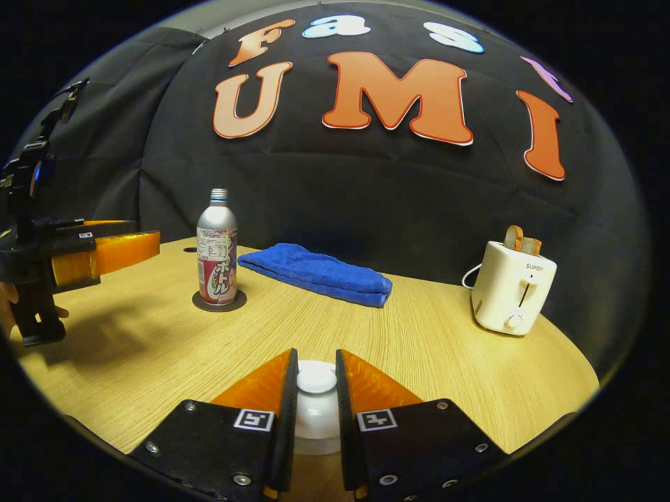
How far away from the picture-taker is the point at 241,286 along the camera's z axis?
1.456 feet

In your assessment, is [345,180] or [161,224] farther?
[161,224]

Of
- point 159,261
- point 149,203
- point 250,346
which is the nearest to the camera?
point 250,346

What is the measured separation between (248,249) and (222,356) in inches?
21.76

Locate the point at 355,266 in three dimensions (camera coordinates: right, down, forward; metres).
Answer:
(0.057, 0.049, 0.609)

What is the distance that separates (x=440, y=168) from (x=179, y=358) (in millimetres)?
677

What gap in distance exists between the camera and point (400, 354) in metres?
0.28

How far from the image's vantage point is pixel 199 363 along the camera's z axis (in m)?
0.20

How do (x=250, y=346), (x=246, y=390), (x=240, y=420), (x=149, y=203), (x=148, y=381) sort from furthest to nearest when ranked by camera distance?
(x=149, y=203), (x=250, y=346), (x=148, y=381), (x=246, y=390), (x=240, y=420)

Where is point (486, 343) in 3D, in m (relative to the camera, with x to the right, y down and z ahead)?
(0.280, 0.183, 0.302)

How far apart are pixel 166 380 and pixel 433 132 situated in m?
0.74

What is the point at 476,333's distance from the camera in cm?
33.9

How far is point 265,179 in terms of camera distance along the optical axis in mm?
636

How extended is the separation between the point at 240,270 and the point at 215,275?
0.23m

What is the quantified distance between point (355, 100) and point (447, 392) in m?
0.72

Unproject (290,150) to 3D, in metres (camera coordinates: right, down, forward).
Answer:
(-0.123, -0.336, 0.585)

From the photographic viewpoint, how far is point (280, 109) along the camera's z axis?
542 mm

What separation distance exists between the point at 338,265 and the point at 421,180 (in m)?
0.34

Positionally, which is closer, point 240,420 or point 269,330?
point 240,420

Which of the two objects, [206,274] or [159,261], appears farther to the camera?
[159,261]

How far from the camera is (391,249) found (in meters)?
0.62

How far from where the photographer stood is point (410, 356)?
276mm

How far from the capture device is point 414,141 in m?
0.49
